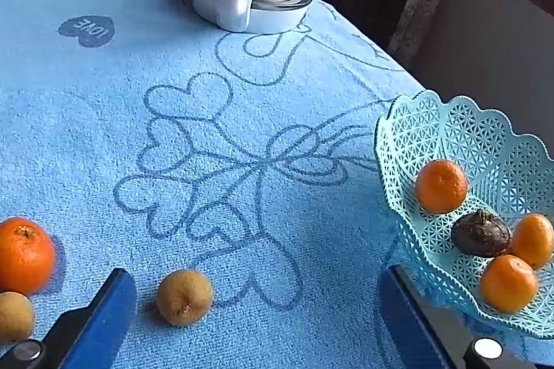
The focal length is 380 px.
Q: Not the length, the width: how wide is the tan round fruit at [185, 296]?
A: 0.03 metres.
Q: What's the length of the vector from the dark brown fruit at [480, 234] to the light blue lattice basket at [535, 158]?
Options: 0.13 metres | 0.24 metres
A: 0.13 metres
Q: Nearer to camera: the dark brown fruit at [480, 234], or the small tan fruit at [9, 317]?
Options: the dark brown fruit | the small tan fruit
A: the small tan fruit
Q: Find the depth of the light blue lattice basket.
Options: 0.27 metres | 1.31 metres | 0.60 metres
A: 0.27 metres
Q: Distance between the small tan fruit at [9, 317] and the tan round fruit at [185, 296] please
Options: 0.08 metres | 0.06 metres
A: 0.08 metres
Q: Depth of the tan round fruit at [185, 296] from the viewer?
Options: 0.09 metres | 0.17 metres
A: 0.17 metres
